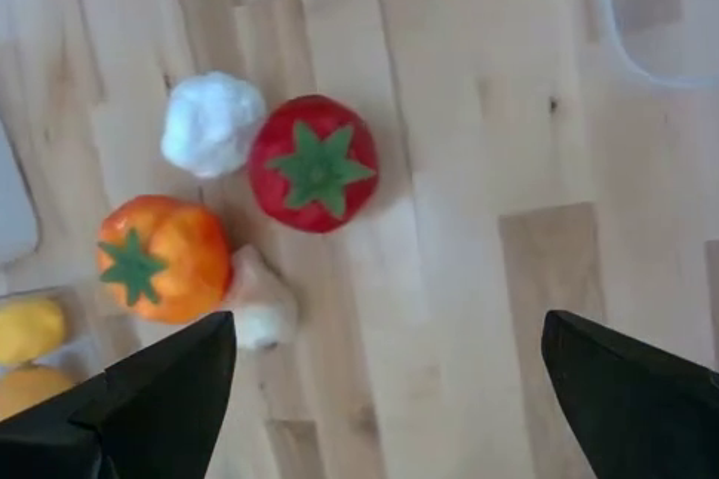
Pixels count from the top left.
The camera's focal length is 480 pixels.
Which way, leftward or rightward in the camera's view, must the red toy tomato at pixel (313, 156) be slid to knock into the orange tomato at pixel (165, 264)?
leftward
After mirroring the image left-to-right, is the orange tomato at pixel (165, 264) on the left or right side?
right
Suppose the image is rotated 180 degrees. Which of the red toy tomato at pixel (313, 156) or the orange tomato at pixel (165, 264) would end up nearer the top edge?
the orange tomato
